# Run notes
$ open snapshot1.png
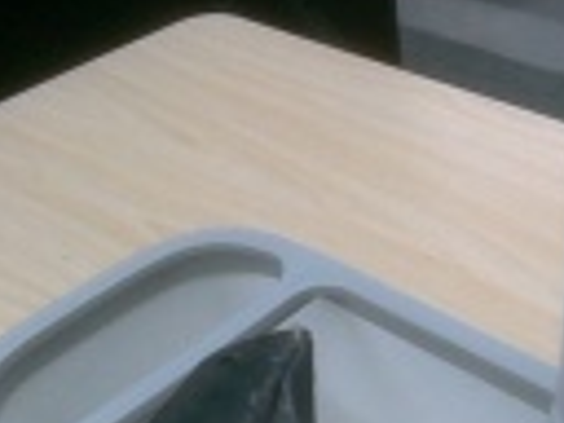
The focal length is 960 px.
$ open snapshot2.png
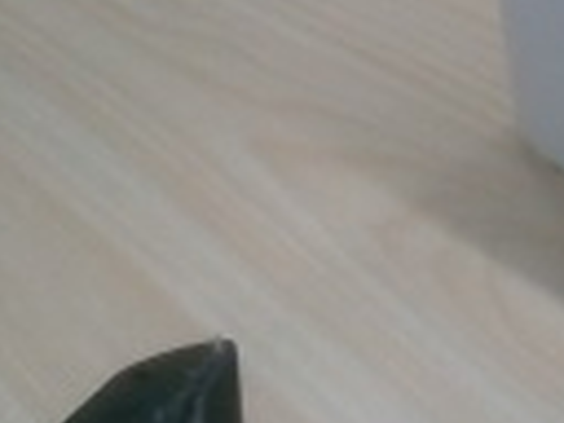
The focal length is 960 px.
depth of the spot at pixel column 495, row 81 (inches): 11.7
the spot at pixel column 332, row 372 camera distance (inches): 9.1
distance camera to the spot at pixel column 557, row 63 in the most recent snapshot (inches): 9.2
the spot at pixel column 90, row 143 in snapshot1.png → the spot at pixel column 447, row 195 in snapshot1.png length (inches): 7.4
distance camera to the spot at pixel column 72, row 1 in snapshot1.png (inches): 46.1
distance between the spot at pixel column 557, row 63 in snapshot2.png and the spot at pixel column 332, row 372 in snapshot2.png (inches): 3.7
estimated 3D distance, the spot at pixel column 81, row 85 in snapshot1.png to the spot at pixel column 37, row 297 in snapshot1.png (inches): 7.4
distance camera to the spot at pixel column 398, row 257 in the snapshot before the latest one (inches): 15.6
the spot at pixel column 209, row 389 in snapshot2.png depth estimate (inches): 3.6
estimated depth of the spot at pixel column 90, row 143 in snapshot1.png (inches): 20.3
